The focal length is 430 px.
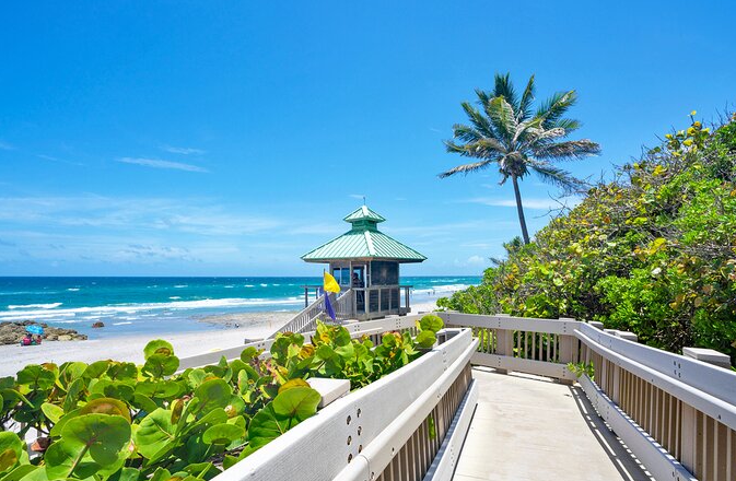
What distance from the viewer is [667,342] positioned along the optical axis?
453cm

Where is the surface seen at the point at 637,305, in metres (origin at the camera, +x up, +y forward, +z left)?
(-0.73, 4.89, -3.00)

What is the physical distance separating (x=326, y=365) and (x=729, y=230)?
151 inches

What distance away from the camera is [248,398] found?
1.56m

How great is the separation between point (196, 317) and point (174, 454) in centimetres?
3609

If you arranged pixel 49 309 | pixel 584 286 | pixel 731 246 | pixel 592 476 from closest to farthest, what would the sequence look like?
pixel 592 476 < pixel 731 246 < pixel 584 286 < pixel 49 309

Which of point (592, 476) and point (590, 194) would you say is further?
point (590, 194)

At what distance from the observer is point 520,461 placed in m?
3.34

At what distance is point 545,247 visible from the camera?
8.61 meters

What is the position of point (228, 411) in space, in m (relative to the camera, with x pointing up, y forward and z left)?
(-0.53, 1.32, 0.43)

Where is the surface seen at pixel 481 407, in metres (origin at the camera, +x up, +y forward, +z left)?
(-1.81, 4.70, -1.23)

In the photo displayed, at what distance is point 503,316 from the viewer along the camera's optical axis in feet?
19.9

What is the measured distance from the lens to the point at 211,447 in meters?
1.13

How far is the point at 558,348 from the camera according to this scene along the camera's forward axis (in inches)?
237

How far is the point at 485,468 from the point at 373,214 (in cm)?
1441

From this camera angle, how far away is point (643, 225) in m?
6.03

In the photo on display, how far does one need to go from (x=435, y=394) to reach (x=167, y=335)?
2427 cm

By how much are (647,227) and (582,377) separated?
7.84 feet

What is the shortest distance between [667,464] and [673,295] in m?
2.01

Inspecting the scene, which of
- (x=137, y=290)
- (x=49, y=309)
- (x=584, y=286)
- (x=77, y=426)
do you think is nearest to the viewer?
(x=77, y=426)

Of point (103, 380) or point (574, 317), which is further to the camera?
point (574, 317)

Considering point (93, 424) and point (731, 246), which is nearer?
point (93, 424)

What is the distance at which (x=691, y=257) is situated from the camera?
4.08 m
